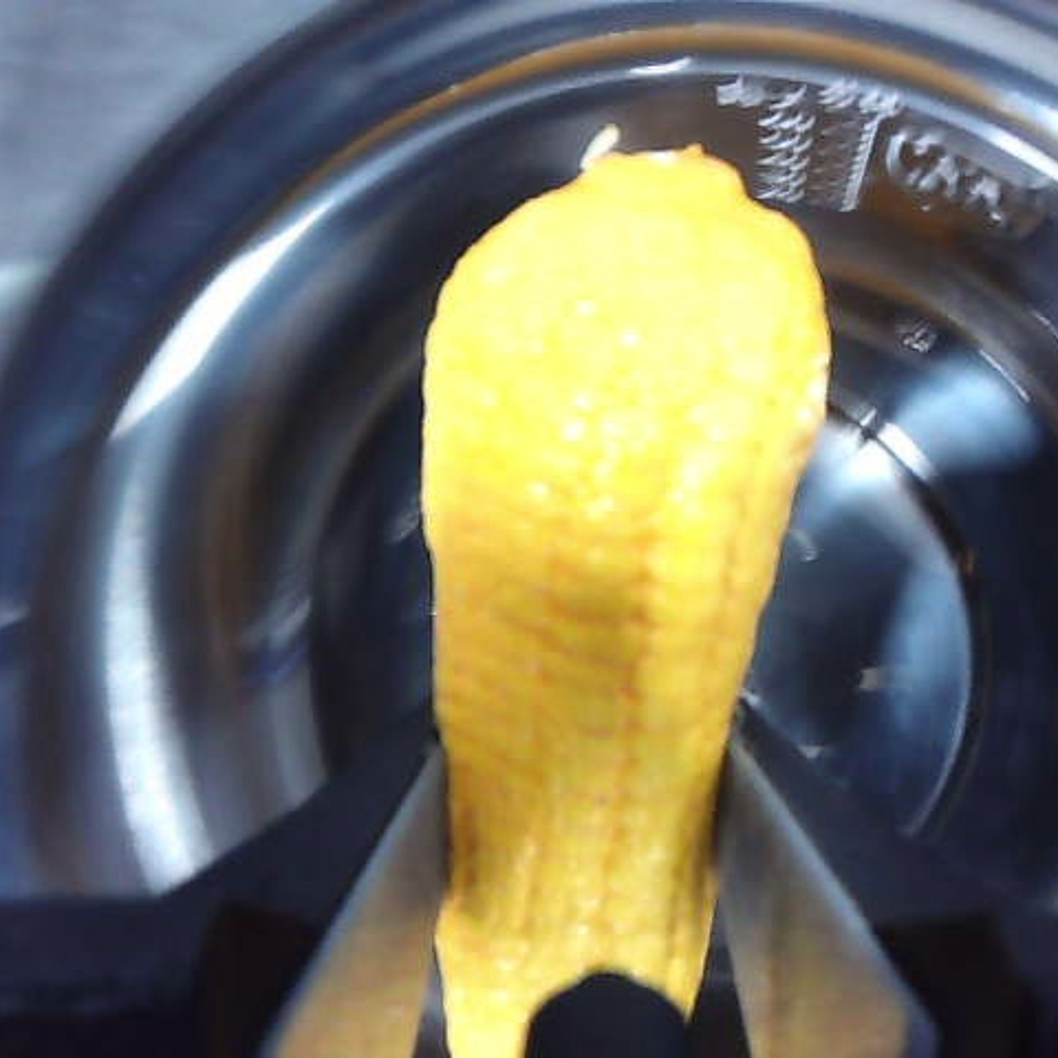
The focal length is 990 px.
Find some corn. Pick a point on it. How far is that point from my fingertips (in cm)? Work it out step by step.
Where the fingertips would meet: at (602, 764), depth ~ 12.3 cm
Corn: at (629, 336), depth ~ 9.1 cm
Ahead = object depth - fingertip depth = 9.1 - 12.3 = -3.2 cm
Right of the fingertips ~ 0.2 cm
Down from the fingertips ~ -4.7 cm
Distance = sqrt(ahead**2 + right**2 + down**2) = sqrt((-3.2)**2 + 0.2**2 + (-4.7)**2) = 5.7 cm
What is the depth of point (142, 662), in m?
0.182
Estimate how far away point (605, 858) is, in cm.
10.7
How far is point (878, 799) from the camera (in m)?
0.230
